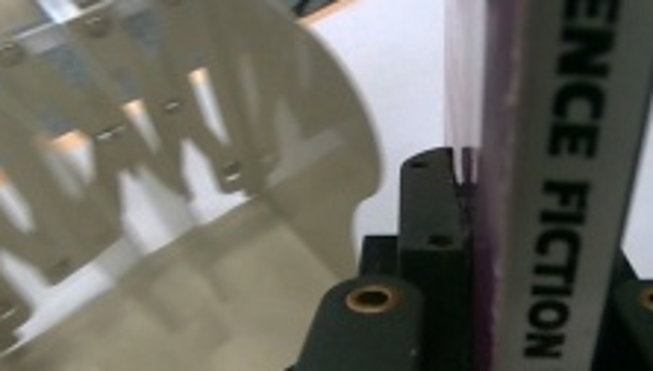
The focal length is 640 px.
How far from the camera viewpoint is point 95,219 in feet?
1.18

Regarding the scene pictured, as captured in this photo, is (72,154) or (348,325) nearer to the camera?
(348,325)

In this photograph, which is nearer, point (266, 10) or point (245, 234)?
point (266, 10)

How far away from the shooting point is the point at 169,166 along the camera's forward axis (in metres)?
0.37

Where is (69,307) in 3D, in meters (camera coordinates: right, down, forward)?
(-0.138, 0.068, 0.378)

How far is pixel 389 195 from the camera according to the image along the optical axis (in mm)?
412

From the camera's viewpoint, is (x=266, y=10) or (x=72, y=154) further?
(x=72, y=154)

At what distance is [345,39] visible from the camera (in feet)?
1.76

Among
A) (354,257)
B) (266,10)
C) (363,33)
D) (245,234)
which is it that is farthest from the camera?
(363,33)

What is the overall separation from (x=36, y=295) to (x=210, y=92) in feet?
0.46

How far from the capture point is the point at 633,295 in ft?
0.24

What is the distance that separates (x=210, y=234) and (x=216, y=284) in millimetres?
37

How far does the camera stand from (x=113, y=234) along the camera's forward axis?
373 mm

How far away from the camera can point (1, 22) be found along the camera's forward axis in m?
1.91

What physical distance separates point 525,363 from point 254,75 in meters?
0.27

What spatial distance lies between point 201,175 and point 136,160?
0.08 meters

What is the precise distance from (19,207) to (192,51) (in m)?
0.12

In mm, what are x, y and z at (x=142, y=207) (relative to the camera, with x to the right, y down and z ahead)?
(-109, 14, 415)

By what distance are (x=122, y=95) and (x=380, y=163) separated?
0.15 meters

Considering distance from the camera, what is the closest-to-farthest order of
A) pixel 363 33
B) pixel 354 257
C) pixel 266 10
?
1. pixel 266 10
2. pixel 354 257
3. pixel 363 33

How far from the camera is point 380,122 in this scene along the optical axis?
1.520ft

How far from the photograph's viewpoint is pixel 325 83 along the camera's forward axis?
0.837 feet

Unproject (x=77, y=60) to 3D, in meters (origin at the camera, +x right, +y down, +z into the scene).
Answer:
(-0.110, -0.056, 0.315)
